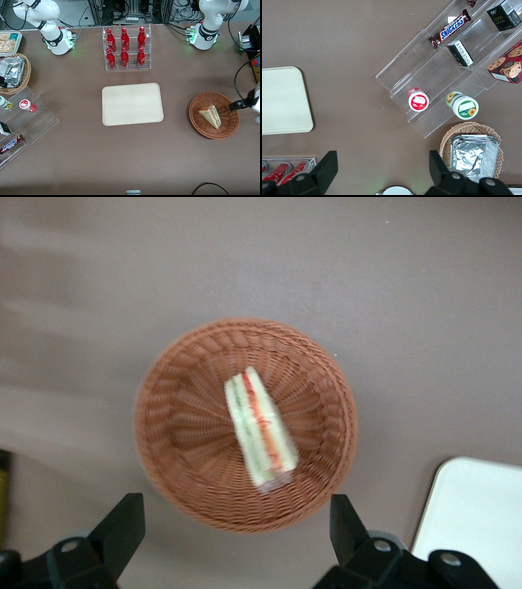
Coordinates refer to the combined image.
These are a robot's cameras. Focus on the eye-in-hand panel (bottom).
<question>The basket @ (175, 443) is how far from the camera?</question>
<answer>approximately 46.5 centimetres</answer>
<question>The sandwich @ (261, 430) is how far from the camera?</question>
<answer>approximately 36.8 centimetres</answer>
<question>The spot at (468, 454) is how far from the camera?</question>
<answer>approximately 47.0 centimetres</answer>
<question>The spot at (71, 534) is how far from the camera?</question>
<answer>approximately 51.7 centimetres</answer>
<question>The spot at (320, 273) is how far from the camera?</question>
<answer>approximately 42.6 centimetres</answer>
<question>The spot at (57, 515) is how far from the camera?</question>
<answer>approximately 51.1 centimetres</answer>
